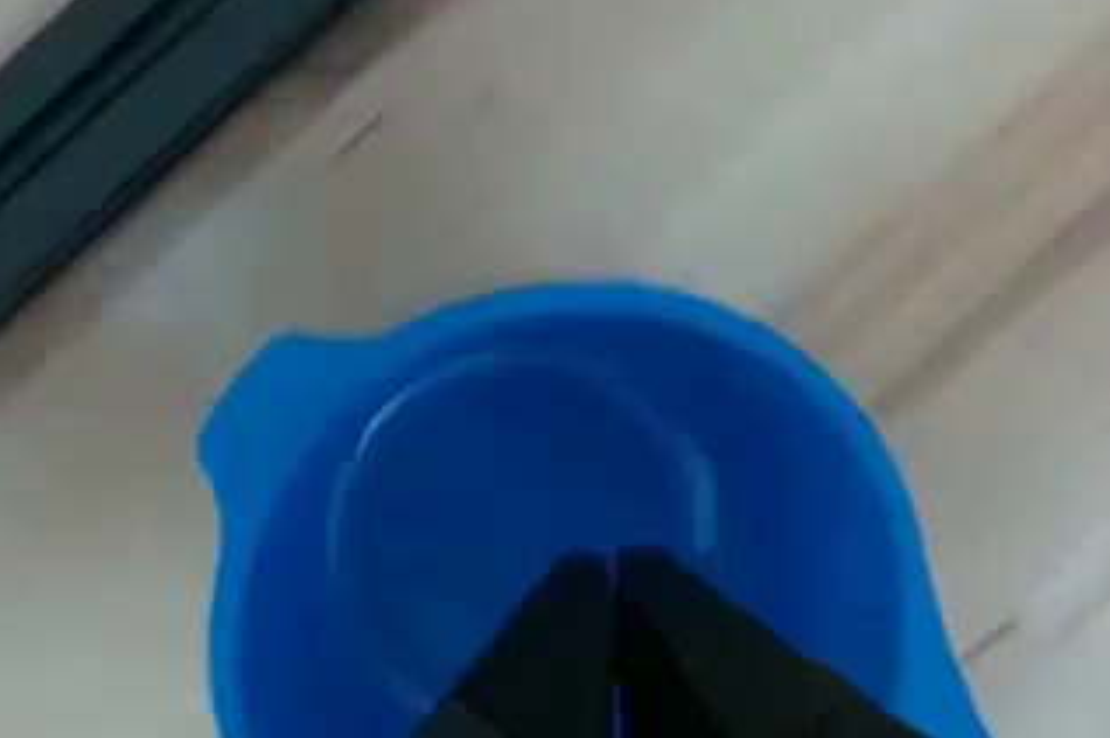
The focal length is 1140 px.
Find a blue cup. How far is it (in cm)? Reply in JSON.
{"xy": [590, 414], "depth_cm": 16.1}
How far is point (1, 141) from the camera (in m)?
0.134
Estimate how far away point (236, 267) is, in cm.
15.7
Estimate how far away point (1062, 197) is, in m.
0.173
